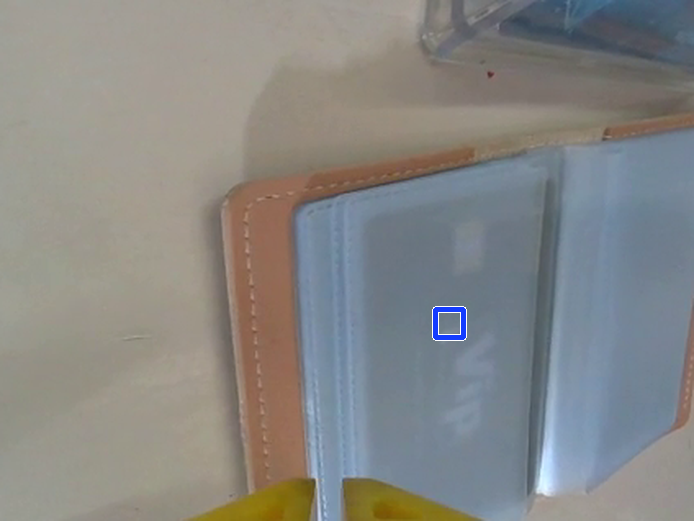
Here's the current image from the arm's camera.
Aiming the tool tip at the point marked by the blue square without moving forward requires 2.6 centimeters to the right and 0.3 centimeters up.
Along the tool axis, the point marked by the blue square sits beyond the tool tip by 4.9 centimeters.
